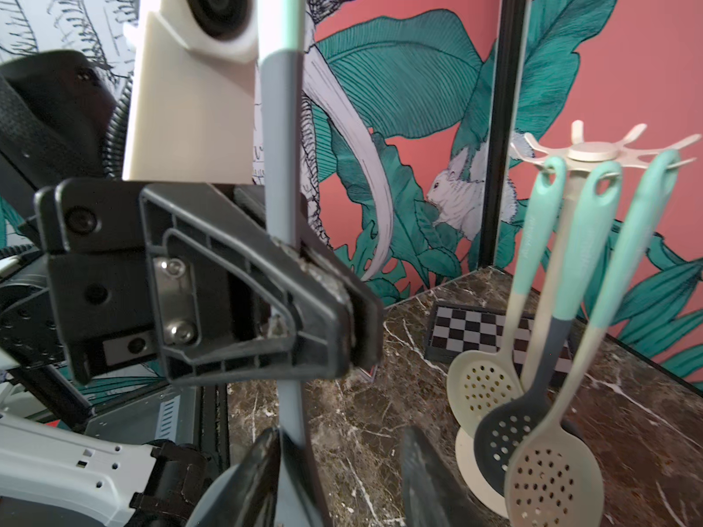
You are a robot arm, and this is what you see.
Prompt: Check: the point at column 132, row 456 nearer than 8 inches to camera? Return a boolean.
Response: False

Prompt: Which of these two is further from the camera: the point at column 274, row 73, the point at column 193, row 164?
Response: The point at column 193, row 164.

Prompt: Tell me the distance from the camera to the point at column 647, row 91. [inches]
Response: 18.1 inches.

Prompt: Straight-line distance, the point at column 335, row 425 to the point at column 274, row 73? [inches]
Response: 20.6 inches.

